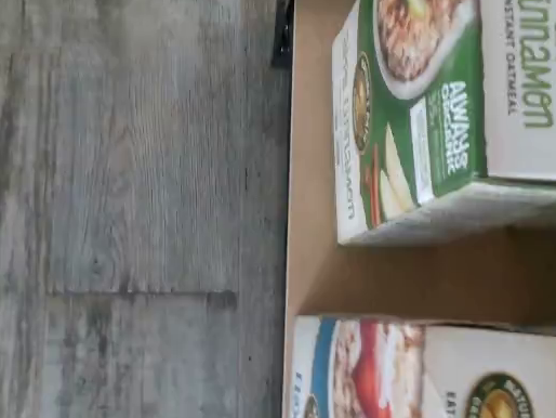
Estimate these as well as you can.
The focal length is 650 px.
[request] Estimate depth: point 148,290.
[reply] around 45.8 cm
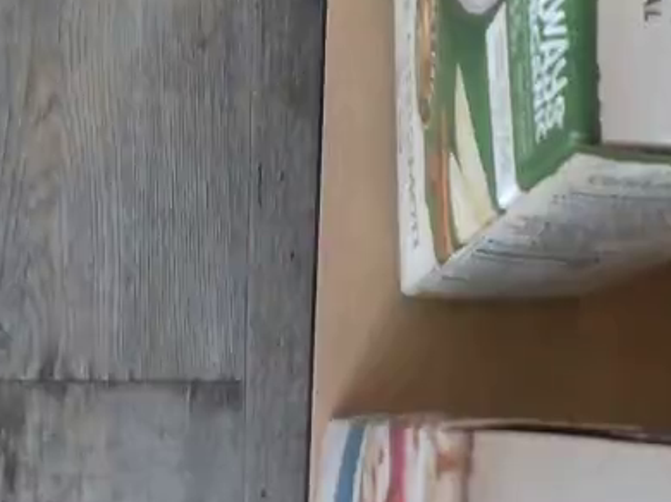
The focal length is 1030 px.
[request] Estimate depth: point 327,428.
[reply] around 34.2 cm
